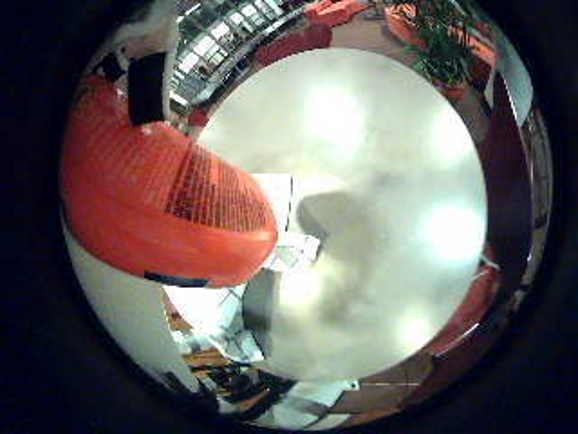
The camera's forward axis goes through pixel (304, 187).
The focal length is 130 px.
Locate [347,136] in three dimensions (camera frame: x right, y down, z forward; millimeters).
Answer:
(59, -64, 190)

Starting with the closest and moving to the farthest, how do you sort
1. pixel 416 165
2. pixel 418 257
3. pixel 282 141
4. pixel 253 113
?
pixel 418 257, pixel 416 165, pixel 282 141, pixel 253 113

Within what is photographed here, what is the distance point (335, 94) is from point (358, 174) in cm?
16.1

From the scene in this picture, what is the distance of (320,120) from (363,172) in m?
0.119

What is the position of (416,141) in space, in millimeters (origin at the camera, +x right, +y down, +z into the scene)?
(141, -49, 142)

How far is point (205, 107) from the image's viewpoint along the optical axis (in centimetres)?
318.8

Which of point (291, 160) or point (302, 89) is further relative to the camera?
point (302, 89)

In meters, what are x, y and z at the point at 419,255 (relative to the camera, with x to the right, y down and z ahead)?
(0.125, 0.084, 0.109)

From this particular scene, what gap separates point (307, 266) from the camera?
16.4 cm

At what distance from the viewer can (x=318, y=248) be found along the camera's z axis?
0.543 ft

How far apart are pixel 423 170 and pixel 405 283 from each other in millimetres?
133

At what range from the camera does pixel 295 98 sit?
0.273m

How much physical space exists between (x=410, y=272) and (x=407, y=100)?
0.234 meters

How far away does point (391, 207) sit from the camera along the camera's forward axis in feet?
0.460

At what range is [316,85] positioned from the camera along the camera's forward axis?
0.255m

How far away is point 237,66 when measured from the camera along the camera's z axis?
9.801ft

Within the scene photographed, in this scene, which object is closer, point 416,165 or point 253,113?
point 416,165

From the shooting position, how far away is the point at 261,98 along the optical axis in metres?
0.350

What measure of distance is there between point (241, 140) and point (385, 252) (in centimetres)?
37.3

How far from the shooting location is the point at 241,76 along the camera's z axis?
2681 millimetres

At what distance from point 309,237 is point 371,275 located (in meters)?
0.088

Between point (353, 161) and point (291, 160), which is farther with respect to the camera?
point (291, 160)

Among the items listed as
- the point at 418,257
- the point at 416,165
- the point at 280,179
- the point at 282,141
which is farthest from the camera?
the point at 282,141
